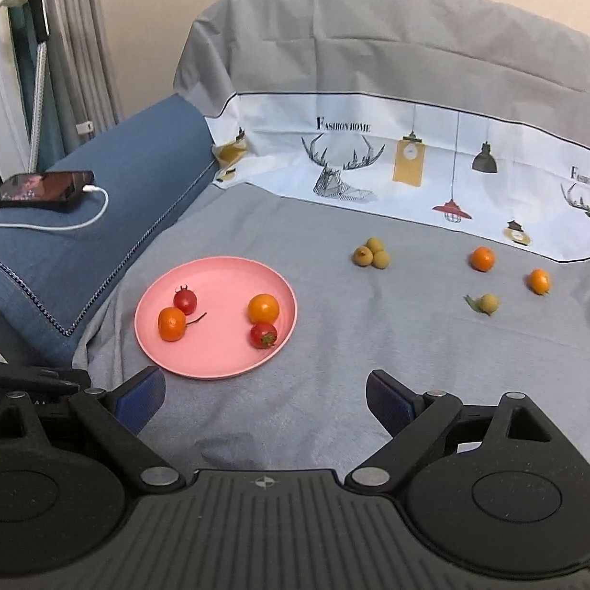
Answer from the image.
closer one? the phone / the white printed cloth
the phone
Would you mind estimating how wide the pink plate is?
roughly 0.198m
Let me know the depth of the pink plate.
roughly 0.393m
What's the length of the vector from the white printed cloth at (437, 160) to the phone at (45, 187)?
roughly 0.711m
